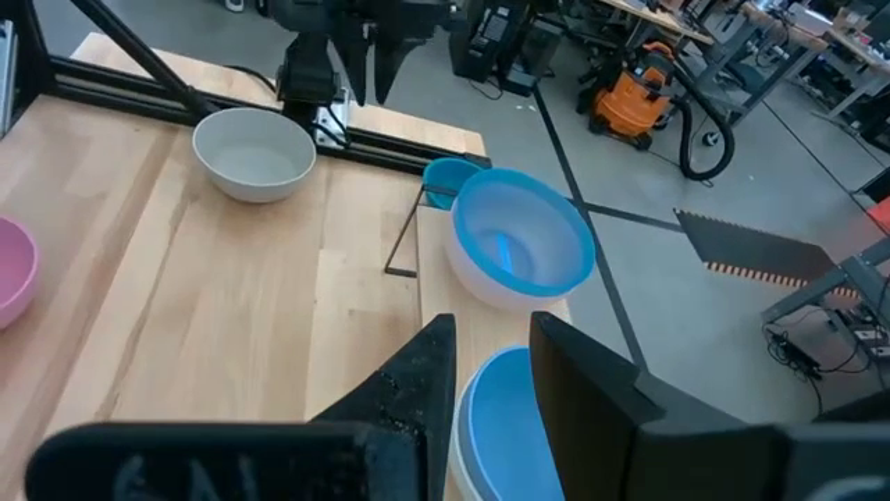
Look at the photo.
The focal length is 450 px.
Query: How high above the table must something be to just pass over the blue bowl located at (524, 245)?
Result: approx. 22.2 cm
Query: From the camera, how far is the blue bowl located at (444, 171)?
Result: approx. 81.0 cm
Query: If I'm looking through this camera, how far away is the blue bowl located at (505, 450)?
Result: approx. 39.3 cm
